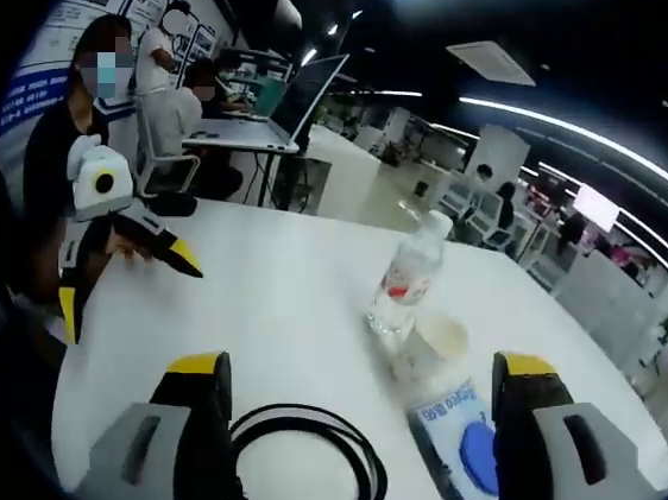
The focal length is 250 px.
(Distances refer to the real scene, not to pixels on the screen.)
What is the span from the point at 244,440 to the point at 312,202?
2.020 metres

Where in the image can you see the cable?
(303, 466)

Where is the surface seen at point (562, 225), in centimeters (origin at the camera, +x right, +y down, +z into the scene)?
(208.9, -22.1, 160.8)

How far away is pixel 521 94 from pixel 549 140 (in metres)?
1.183

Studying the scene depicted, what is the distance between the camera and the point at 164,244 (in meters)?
0.225

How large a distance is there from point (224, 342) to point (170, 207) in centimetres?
30.9

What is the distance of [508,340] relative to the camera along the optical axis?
1.250ft

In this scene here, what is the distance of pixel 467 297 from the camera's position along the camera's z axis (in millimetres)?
480

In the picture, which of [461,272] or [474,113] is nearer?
[461,272]

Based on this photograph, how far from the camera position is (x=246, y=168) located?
5.329 feet

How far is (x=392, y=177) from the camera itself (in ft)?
15.849

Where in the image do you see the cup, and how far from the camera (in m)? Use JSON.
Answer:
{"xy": [428, 347], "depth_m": 0.222}

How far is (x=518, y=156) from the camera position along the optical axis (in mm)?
3458

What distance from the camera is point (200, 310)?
0.268 meters

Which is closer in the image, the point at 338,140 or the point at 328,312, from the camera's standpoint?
the point at 328,312

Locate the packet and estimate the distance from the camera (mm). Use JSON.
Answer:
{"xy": [459, 435], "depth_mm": 188}

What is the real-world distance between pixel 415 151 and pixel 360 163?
3.508m

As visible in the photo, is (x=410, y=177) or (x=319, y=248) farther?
(x=410, y=177)

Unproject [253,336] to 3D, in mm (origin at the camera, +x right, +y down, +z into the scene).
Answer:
(-92, 98, 266)

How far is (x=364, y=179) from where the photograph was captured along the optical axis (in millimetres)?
1993
